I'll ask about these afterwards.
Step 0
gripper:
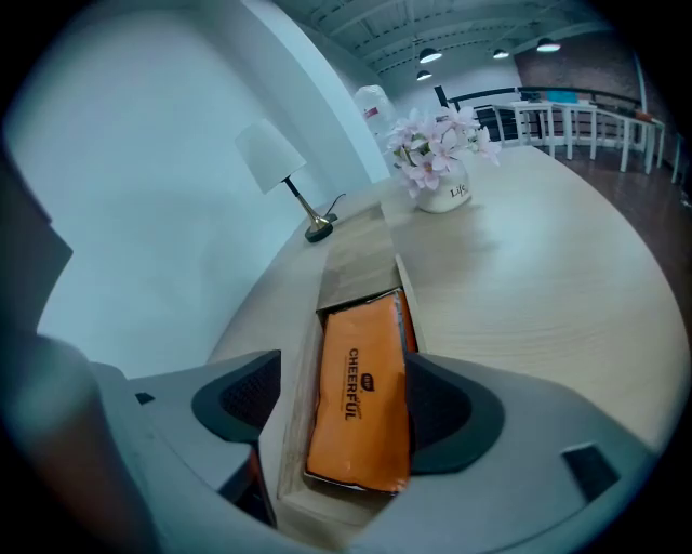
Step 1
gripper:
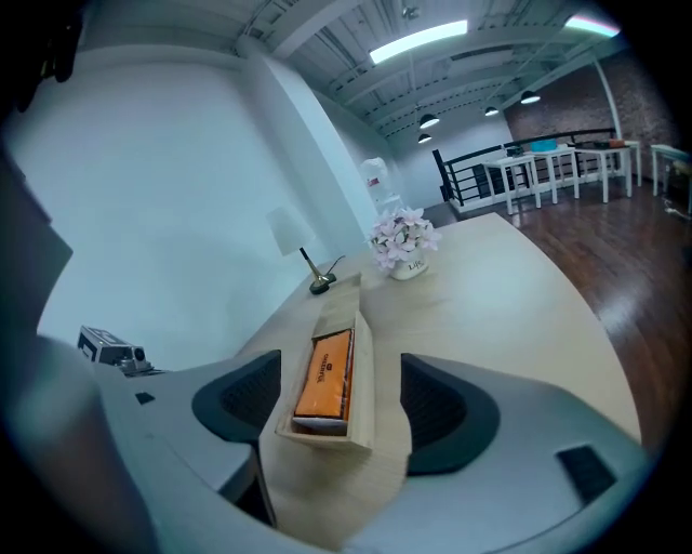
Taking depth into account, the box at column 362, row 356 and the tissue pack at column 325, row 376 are 7 cm apart.
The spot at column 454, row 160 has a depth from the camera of 215 cm.
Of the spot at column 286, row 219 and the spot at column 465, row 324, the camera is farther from the spot at column 286, row 219.
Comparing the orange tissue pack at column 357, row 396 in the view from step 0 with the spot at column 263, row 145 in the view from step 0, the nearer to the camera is the orange tissue pack at column 357, row 396 in the view from step 0.
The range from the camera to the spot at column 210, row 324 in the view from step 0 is 44 cm.
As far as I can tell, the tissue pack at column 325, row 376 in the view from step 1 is 22 cm from the camera.
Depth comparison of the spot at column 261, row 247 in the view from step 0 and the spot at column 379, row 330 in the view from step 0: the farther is the spot at column 261, row 247 in the view from step 0.
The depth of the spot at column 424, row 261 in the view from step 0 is 25 cm.
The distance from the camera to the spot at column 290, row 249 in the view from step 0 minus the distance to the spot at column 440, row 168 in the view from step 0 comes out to 42 cm.
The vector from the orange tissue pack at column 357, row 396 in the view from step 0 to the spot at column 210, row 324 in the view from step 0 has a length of 57 cm.
